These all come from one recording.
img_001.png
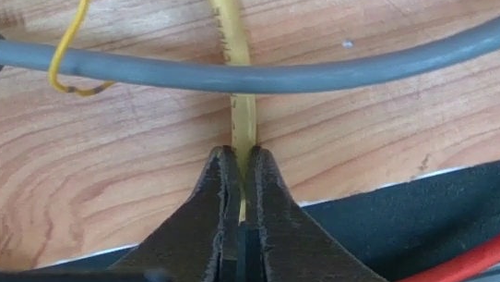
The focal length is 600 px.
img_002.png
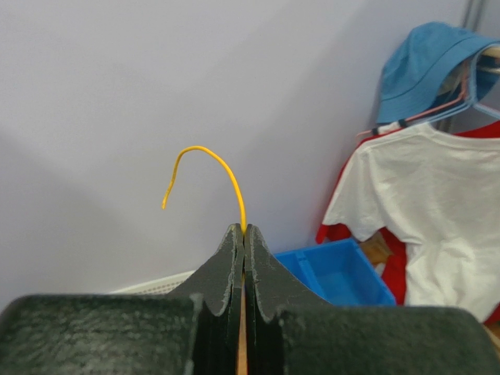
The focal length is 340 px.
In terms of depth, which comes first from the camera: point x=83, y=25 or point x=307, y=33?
point x=83, y=25

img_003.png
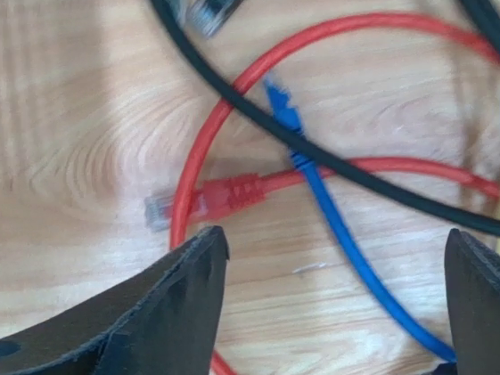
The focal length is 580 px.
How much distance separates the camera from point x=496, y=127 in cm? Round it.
23 cm

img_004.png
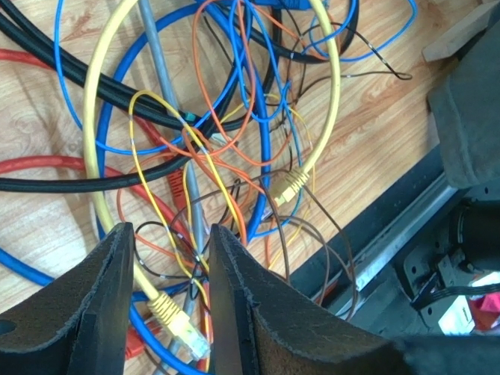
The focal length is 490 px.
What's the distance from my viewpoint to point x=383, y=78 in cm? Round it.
43 cm

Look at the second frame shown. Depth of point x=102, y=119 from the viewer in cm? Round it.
61 cm

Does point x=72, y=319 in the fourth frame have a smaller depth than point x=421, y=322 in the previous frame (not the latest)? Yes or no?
yes

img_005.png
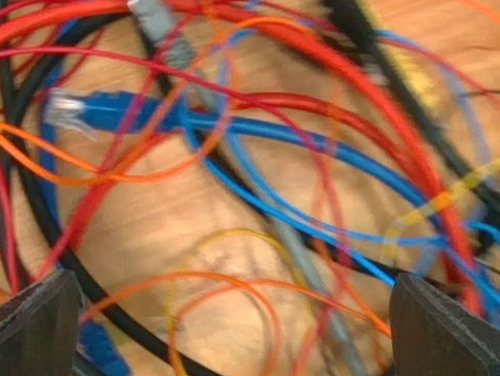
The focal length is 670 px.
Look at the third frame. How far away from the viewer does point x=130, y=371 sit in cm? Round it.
8 cm

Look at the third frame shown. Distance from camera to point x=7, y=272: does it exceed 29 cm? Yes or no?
no

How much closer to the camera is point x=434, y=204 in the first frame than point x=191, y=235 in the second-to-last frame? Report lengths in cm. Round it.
13 cm

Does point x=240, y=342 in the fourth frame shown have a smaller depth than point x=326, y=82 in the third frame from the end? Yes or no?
yes

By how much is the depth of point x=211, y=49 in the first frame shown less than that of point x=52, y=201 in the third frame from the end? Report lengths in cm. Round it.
8 cm

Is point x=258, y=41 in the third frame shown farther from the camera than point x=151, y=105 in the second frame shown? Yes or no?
no

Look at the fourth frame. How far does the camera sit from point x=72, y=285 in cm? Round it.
9 cm

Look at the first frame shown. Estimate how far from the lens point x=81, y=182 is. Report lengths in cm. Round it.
16 cm

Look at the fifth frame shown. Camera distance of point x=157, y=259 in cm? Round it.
26 cm

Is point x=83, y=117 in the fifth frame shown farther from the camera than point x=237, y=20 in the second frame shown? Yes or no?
no

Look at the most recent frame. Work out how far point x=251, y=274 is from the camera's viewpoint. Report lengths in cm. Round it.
27 cm

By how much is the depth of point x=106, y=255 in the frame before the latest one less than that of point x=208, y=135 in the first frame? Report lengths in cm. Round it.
4 cm

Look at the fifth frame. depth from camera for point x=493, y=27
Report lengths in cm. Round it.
30 cm

